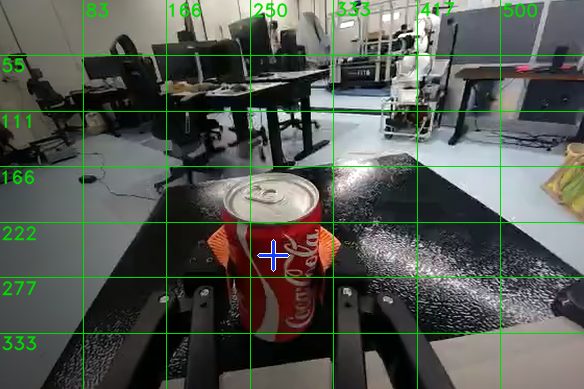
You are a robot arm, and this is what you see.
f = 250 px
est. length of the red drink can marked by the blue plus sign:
11.4 cm
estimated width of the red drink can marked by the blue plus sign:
5.3 cm
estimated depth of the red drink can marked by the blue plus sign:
13.6 cm
